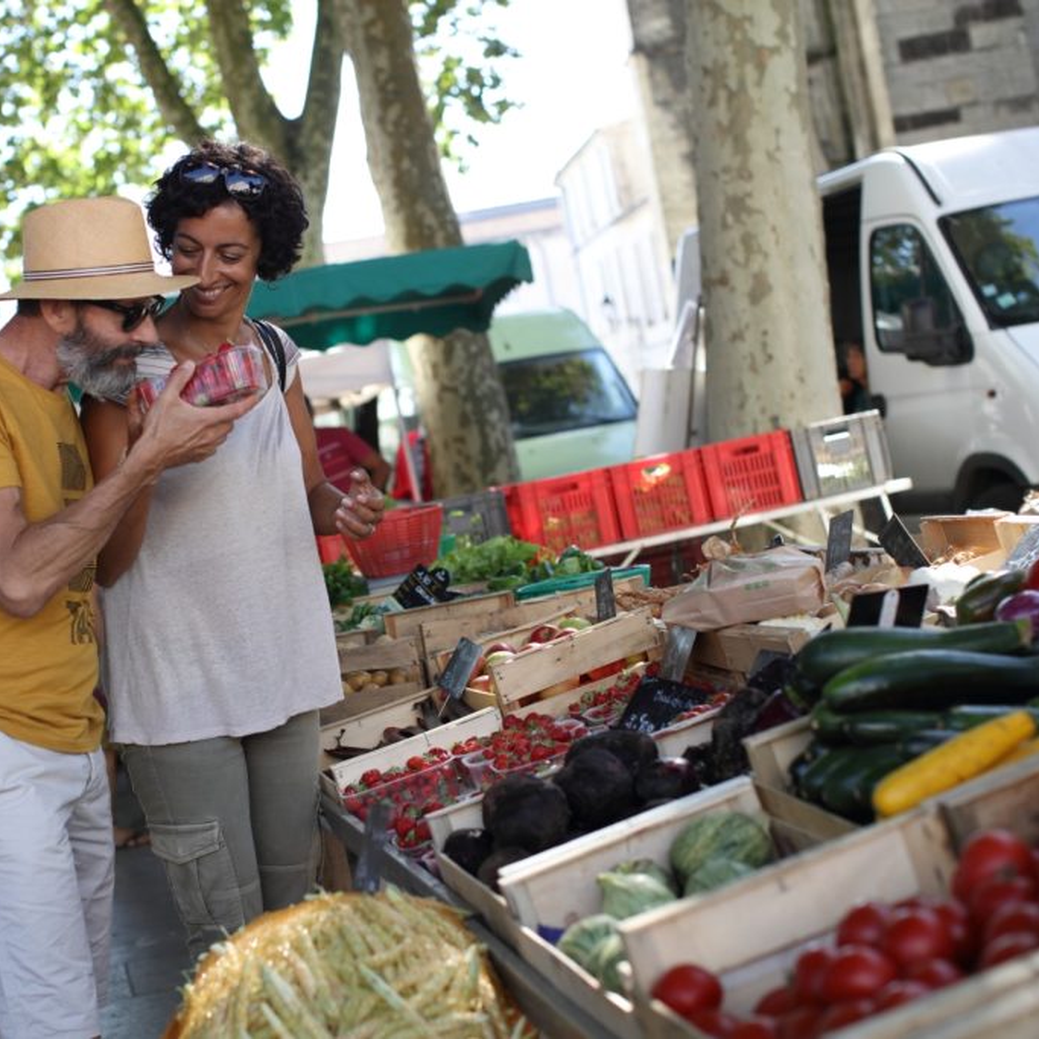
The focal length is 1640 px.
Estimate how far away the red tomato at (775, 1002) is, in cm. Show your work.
Edge pixels: (752, 1012), (796, 995)
Real size ≈ 6.5 cm
Size in the image = √((796 - 752)² + (1012 - 995)²) = 47 px
Depth = focal length × real size / size in the image = 1640 × 6.5 / 47 = 226.8 cm
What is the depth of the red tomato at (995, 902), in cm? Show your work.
Edge pixels: (969, 915), (1033, 882)
Real size ≈ 9.7 cm
Size in the image = √((1033 - 969)² + (915 - 882)²) = 72 px
Depth = focal length × real size / size in the image = 1640 × 9.7 / 72 = 220.9 cm
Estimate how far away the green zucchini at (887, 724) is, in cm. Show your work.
Edge pixels: (812, 725), (944, 729)
Real size ≈ 23.0 cm
Size in the image = √((944 - 812)² + (729 - 725)²) = 132 px
Depth = focal length × real size / size in the image = 1640 × 23.0 / 132 = 285.8 cm
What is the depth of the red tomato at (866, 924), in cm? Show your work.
Edge pixels: (838, 924), (887, 924)
Real size ≈ 6.7 cm
Size in the image = 887 - 838 = 49 px
Depth = focal length × real size / size in the image = 1640 × 6.7 / 49 = 224.2 cm
